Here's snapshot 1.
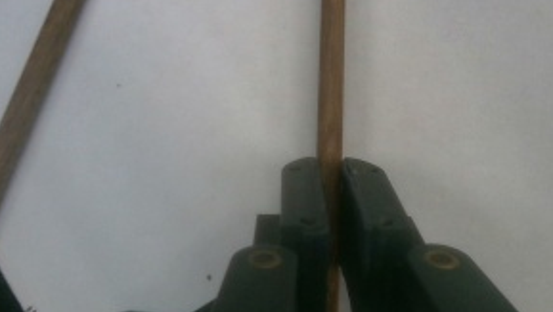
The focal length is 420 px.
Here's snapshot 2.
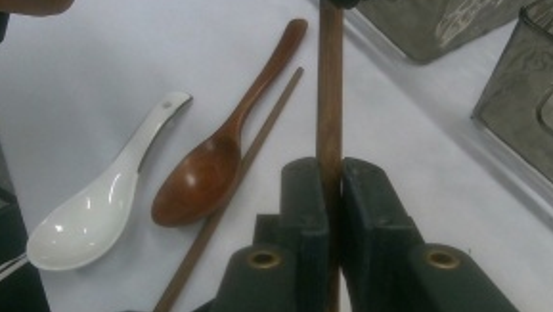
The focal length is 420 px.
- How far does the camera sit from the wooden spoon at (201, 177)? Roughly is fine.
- About 23 cm
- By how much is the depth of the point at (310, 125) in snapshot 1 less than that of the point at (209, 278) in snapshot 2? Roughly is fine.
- 9 cm
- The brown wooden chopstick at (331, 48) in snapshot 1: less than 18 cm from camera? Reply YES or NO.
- YES
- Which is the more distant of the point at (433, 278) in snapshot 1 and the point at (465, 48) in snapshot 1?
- The point at (465, 48) in snapshot 1
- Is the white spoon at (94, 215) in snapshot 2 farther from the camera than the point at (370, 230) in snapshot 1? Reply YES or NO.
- YES
